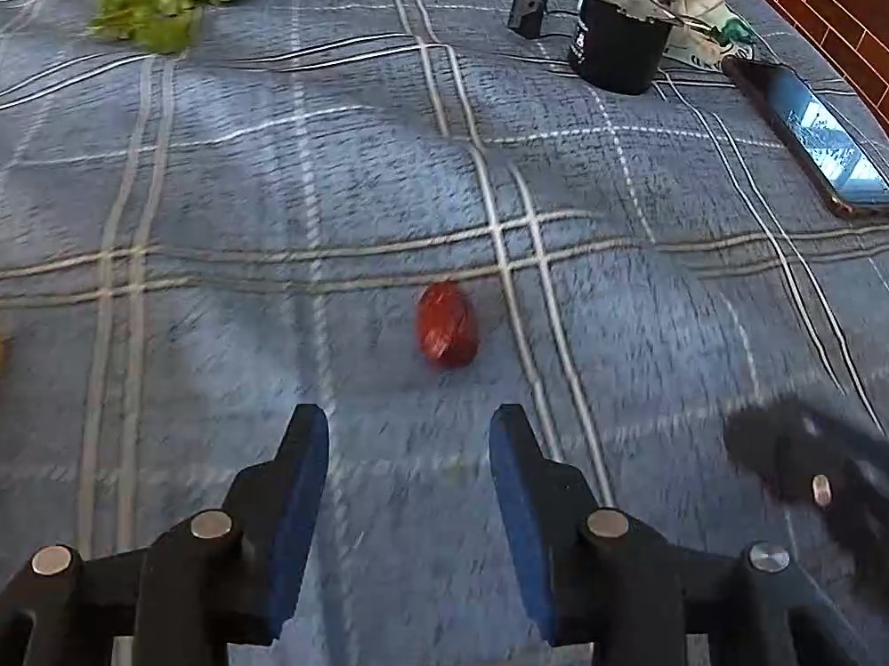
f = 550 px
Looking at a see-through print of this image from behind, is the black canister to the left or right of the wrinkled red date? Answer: left
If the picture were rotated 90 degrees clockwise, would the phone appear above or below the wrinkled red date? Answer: below
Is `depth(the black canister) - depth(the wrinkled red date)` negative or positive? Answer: positive
